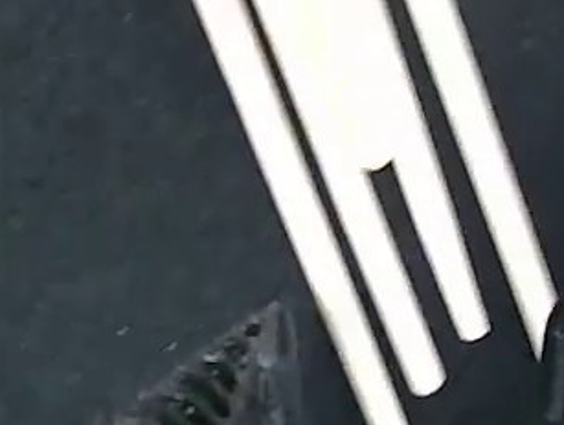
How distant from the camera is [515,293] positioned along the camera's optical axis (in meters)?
0.154

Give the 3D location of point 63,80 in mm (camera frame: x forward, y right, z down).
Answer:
(131, -33, -20)

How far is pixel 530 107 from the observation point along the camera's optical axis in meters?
0.147

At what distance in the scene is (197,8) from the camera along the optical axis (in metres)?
0.132

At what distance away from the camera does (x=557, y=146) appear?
150 mm

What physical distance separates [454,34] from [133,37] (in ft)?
0.172

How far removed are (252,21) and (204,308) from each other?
48mm

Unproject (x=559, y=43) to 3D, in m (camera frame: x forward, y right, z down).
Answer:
(0.145, 0.049, -0.030)

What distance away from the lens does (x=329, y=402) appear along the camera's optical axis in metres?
0.152

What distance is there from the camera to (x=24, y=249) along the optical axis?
0.136 metres

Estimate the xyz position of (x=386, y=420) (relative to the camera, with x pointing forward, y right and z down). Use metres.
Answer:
(0.154, 0.020, 0.039)

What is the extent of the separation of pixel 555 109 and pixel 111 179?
0.258 feet

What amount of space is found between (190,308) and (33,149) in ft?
0.117

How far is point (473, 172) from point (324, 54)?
0.034 m

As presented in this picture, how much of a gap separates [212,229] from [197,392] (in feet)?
0.126

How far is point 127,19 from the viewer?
0.429 feet

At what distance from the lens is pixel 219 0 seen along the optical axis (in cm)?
13.2

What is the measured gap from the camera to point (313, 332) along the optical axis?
0.148 meters
